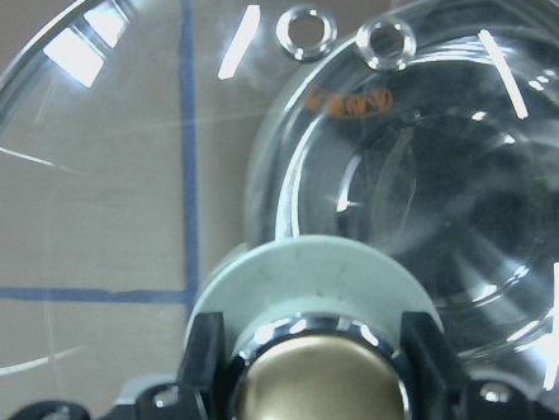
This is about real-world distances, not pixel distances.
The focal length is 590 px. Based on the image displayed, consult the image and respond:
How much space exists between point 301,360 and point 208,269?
0.300 m

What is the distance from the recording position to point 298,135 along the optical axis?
0.737 ft

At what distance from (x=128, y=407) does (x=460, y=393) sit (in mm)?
63

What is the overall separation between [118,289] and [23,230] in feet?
0.258

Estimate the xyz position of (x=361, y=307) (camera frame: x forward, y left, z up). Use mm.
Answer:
(148, -20, -24)

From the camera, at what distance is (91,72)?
20.4 centimetres

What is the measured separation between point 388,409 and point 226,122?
29.1cm

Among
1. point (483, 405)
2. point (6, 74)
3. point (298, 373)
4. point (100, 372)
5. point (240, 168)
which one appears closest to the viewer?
point (483, 405)

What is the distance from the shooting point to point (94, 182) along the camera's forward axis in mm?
412

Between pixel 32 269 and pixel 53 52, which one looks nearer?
pixel 53 52

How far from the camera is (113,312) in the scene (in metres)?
0.432

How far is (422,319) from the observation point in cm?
14.6

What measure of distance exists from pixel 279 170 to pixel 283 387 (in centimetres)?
11.2

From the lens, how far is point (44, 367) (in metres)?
0.435

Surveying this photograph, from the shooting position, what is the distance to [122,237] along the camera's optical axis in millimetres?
421

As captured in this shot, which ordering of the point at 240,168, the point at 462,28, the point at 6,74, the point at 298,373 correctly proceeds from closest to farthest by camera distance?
the point at 298,373
the point at 6,74
the point at 462,28
the point at 240,168

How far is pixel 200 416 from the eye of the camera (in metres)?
0.106

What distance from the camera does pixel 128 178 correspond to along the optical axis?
0.412m

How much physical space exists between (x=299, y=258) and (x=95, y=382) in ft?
1.123

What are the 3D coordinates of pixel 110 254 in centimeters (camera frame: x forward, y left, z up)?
(42.3, 12.1, -3.2)

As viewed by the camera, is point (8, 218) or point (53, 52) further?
point (8, 218)

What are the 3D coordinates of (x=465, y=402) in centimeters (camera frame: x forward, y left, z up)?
(10.8, -3.4, -3.5)
